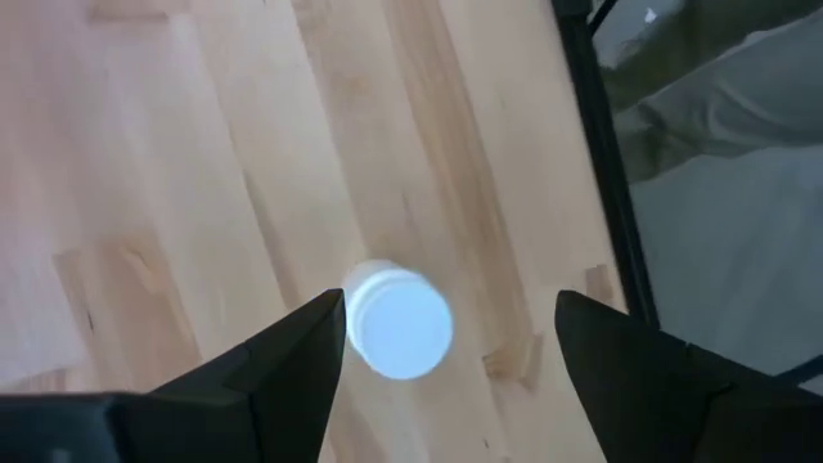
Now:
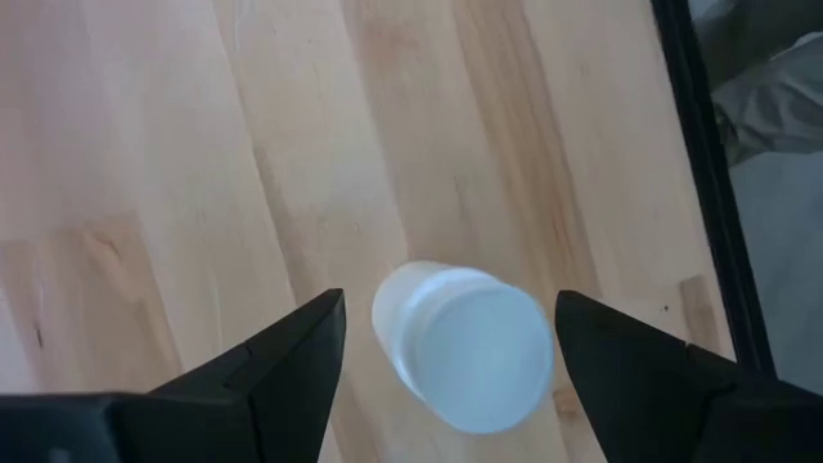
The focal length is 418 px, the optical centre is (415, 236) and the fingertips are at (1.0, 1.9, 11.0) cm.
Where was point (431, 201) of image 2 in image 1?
[382, 211]
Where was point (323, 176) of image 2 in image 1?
[298, 194]
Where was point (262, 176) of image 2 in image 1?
[251, 196]
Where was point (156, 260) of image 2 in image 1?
[172, 264]
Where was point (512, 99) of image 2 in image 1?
[446, 128]
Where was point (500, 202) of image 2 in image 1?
[438, 210]
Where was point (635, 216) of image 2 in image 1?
[549, 219]
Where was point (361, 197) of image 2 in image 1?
[328, 209]
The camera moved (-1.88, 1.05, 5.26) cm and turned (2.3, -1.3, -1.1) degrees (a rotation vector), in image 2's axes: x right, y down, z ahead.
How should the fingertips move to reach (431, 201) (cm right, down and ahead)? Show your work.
In image 1: (382, 211)
Lens distortion: small
Without the rotation = (382, 211) rotated by (-2.3, 1.3, 1.1) degrees = (392, 227)
Shift in x = 392 - 431 = -39 px
Pixels from centre = 392 - 415 = -23 px
Depth = (focal length * move right - pixels from centre * move ahead) / shift = (418 * (-1.88) - (-23) * 5.26) / (-39) = (-785.84 - (-120.98)) / (-39) = -664.86 / (-39) = 17.0 cm
Right of the camera = (x - centre x) * depth / focal length = (431 - 415) * 17.0 / 418 = 0.7 cm
Down from the camera = (y - centre y) * depth / focal length = (201 - 236) * 17.0 / 418 = -1.4 cm
From the fingertips = (right, down, depth) - fingertips = (0.7, -1.4, 17.0) - (1.0, 1.9, 11.0) = (-0.3, -3.3, 6.0) cm
Would the fingertips close on that exact spot? no
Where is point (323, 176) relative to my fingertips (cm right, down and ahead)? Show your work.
In image 1: (298, 194)
Lens distortion: small
Without the rotation = (298, 194) rotated by (-2.3, 1.3, 1.1) degrees = (309, 209)
Shift in y = 209 - 176 = 33 px
Pixels from centre = 209 - 236 = -27 px
Depth = (focal length * move down - pixels from centre * move ahead) / shift = (418 * 1.05 - (-27) * 5.26) / 33 = (438.9 - (-142.02)) / 33 = 580.92 / 33 = 17.6 cm
Right of the camera = (x - centre x) * depth / focal length = (323 - 415) * 17.6 / 418 = -3.9 cm
Down from the camera = (y - centre y) * depth / focal length = (176 - 236) * 17.6 / 418 = -2.5 cm
From the fingertips = (right, down, depth) - fingertips = (-3.9, -2.5, 17.6) - (1.0, 1.9, 11.0) = (-4.9, -4.4, 6.6) cm
Would the fingertips close on that exact spot? no
